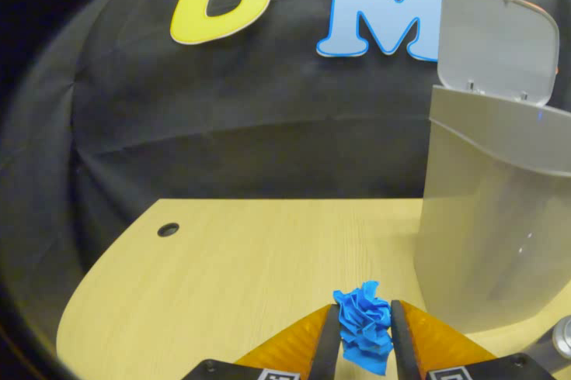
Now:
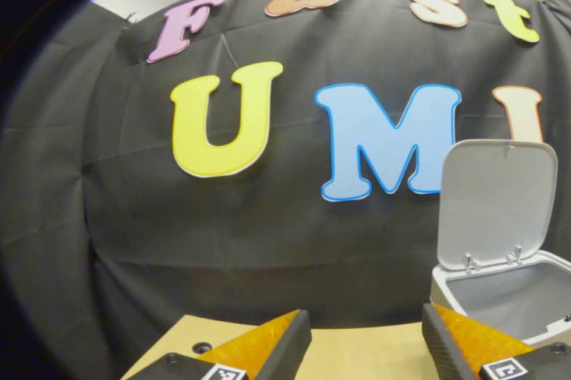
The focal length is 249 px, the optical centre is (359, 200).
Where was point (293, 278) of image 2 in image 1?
[276, 142]
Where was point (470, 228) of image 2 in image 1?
[469, 56]
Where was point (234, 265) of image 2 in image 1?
[216, 131]
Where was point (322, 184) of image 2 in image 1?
[318, 40]
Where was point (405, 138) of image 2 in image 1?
[407, 11]
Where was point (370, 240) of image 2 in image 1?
[361, 102]
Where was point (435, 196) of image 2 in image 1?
[433, 63]
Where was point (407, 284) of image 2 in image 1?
[397, 156]
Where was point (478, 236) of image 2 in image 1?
[478, 68]
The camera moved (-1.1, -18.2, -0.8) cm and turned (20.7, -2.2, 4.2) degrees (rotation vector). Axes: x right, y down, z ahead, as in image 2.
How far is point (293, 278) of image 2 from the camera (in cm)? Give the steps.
Match in image 1: (276, 142)
Lens distortion: too large to triangulate
Depth by eye ≈ 66.2 cm
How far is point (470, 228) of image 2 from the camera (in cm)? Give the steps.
Match in image 1: (469, 56)
Lens distortion: too large to triangulate
Depth by eye ≈ 34.9 cm
